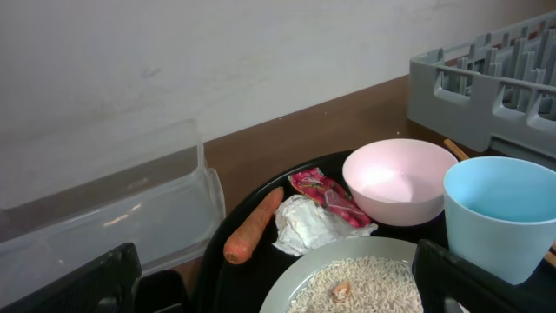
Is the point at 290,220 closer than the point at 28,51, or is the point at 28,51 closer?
the point at 290,220

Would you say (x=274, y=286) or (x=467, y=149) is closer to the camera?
(x=274, y=286)

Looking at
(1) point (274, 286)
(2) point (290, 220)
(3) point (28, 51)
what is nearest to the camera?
(1) point (274, 286)

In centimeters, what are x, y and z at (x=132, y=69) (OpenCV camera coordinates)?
(-27.8, -16.6, 53.2)

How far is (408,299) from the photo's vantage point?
0.748 feet

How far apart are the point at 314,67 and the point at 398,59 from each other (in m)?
0.22

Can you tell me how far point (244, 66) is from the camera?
23.09 inches

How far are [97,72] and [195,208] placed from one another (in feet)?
1.08

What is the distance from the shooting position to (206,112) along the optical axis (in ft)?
1.98

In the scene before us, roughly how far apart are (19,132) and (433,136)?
0.73 meters

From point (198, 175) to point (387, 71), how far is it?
1.666ft

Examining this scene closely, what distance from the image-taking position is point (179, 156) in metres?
0.59

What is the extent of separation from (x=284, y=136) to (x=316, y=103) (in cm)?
15.4

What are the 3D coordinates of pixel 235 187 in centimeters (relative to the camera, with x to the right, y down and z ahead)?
(-6.9, 4.8, 45.3)

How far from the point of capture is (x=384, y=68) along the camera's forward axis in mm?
678

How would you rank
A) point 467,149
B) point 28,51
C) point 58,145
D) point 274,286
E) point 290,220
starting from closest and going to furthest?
point 274,286 → point 290,220 → point 467,149 → point 28,51 → point 58,145

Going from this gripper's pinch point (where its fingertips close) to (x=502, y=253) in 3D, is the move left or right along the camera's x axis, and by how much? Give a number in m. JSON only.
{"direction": "right", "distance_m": 0.163}

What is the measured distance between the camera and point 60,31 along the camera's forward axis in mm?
480

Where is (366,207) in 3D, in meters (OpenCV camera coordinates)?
(0.093, 0.053, 0.299)

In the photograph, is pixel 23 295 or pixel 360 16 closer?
pixel 23 295

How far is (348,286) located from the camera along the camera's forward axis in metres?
0.25

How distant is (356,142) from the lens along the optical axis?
19.11 inches

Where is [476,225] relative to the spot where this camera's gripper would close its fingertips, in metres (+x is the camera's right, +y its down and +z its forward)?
(0.143, 0.015, 0.106)

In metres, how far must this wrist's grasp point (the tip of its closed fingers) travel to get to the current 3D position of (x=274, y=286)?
0.18

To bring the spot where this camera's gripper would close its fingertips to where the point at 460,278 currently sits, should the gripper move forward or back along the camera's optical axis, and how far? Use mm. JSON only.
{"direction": "back", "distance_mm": 23}

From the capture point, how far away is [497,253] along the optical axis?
204mm

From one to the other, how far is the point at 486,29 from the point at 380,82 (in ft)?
1.05
